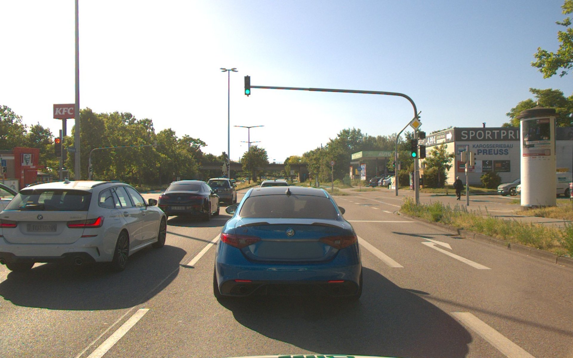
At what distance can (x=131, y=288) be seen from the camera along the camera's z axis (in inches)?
269

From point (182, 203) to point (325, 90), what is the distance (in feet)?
30.1

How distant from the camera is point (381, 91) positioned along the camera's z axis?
73.9 ft

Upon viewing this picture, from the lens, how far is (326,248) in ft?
17.5

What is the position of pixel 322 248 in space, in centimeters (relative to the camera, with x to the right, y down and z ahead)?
(35, 77, 533)

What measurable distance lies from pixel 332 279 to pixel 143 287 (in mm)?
3051

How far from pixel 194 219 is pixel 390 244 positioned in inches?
361

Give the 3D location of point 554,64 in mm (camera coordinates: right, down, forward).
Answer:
(12409, -5010, 22713)

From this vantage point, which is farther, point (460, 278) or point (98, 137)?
point (98, 137)

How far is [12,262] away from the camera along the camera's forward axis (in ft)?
22.1

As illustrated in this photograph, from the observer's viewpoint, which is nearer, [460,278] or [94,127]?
[460,278]

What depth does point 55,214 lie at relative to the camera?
22.3ft

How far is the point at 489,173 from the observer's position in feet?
164

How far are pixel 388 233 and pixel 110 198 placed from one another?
887cm

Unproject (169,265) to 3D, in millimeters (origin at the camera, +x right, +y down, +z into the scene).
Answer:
(-2155, 1513, 8564)

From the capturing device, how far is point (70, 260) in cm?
684

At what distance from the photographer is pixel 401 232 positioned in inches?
578

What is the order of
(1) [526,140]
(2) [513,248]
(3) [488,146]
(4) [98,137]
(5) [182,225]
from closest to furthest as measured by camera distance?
(2) [513,248], (5) [182,225], (1) [526,140], (3) [488,146], (4) [98,137]

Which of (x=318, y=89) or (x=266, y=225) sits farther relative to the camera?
(x=318, y=89)

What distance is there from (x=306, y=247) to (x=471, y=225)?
1122 cm

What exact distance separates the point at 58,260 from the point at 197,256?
3.18 metres

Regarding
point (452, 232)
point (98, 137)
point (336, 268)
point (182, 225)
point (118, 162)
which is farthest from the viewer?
point (118, 162)

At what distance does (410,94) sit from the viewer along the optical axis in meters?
22.4
